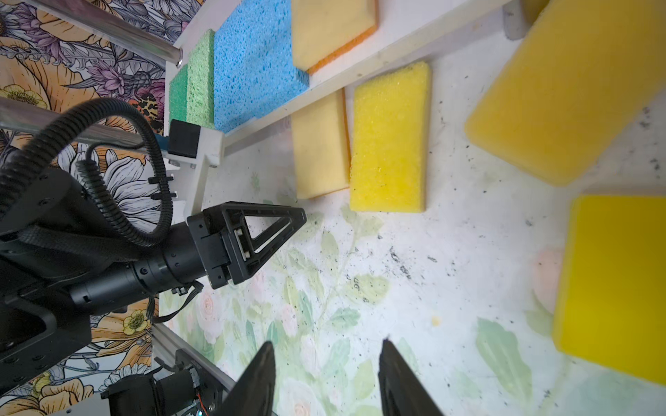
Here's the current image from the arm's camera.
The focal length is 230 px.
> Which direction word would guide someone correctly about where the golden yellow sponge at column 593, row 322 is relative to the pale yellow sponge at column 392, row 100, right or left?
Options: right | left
right
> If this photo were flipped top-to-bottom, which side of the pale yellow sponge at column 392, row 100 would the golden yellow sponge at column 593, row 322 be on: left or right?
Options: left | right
right
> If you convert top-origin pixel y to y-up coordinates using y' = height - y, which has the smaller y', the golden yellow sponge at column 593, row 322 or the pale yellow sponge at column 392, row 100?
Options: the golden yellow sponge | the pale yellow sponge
the golden yellow sponge
